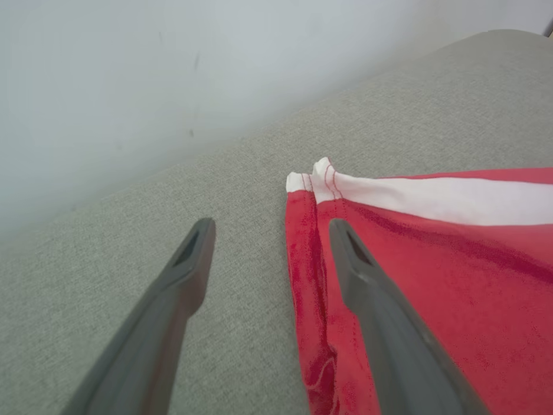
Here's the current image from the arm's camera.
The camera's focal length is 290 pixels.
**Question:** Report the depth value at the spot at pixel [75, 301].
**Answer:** 15.1 cm.

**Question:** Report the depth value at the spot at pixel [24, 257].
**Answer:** 17.1 cm.

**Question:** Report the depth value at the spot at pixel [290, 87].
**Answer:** 45.1 cm.

